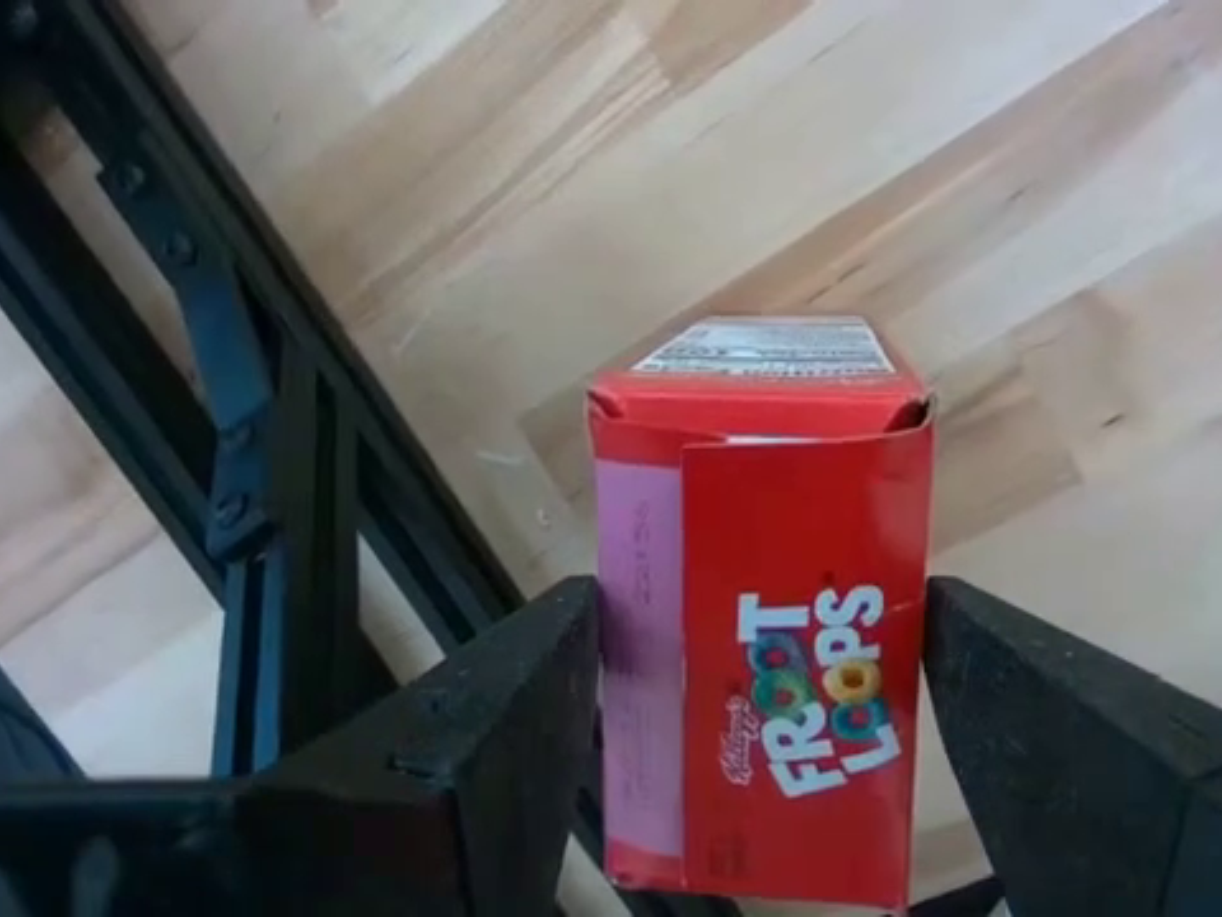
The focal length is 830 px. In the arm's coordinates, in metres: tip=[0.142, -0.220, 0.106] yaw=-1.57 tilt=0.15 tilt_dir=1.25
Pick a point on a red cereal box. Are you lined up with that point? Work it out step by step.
Red cereal box: at (762, 434)
Spot straight below the gripper: (763, 610)
Error right in the picture ≈ 0.000 m
Error up in the picture ≈ 0.025 m
Picture right, in the arm's axes = (cos(yaw), sin(yaw)) = (cos(-1.57), sin(-1.57)) = (0.001, -1.000)
Picture up, in the arm's axes = (-sin(yaw), cos(yaw)) = (1.000, 0.001)
Move = error right × picture right + error up × picture up = 0.000 × (0.001, -1.000) + 0.025 × (1.000, 0.001) = (0.025, 0.000) m
Goal = tip + move = (0.142, -0.220) + (0.025, 0.000) = (0.167, -0.220) m
Distance to move = √(0.025² + 0.000²) = 0.025 m
Lined up (within 0.02 m)? 0.025 ≥ 0.02, so no
